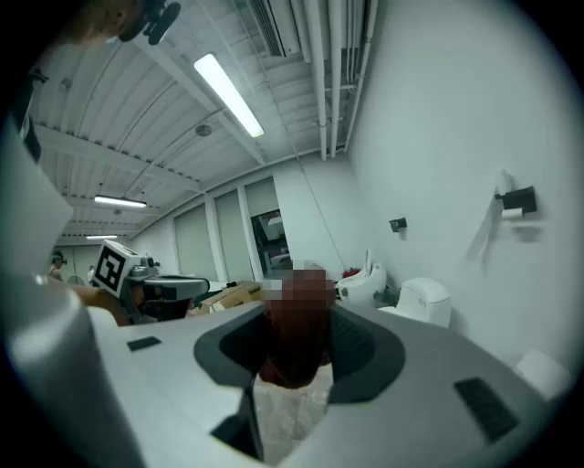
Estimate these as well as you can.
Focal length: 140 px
Question: Tell me the distance from the viewpoint to the point at [229, 169]. Report lengths in centimeters. Format: JSON
Answer: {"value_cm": 269}

Question: Which one is closer up, the point at [232, 272] or the point at [209, 157]? Format: JSON
Answer: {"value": "point at [209, 157]"}

Question: Depth reading at the point at [243, 174]? Report lengths in centimeters. Format: JSON
Answer: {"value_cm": 270}

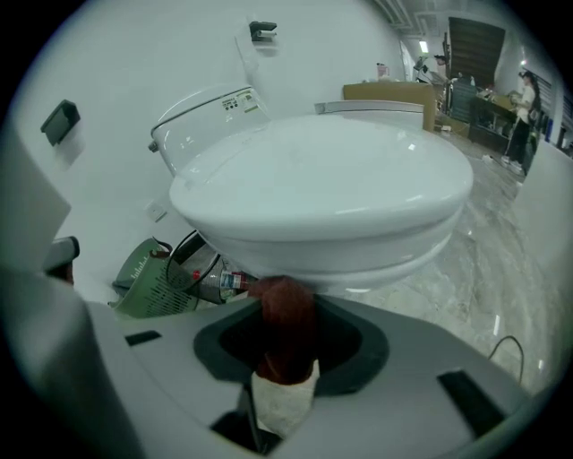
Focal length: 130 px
Question: Tell me the distance from the viewpoint to the point at [232, 296]. Report lengths in centimeters. Format: JSON
Answer: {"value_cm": 47}

Question: Which one is closer up, the point at [249, 314] or the point at [174, 152]? Format: JSON
Answer: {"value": "point at [249, 314]"}

Question: Depth reading at the point at [179, 319]? Report lengths in centimeters. Format: JSON
Answer: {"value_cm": 5}

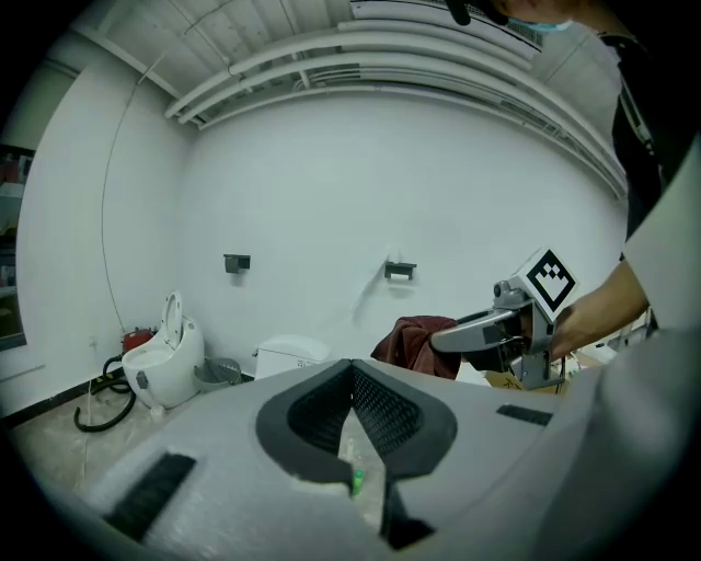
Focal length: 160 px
Question: Tell me the distance from the viewpoint to the point at [232, 365]. Report lengths in centimeters. Format: JSON
Answer: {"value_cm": 105}

Question: Which one is closer up, the point at [338, 418] or the point at [439, 266]? Format: JSON
Answer: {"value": "point at [338, 418]"}

Question: Depth reading at the point at [379, 199]? Report lengths in centimeters. Format: JSON
Answer: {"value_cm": 97}

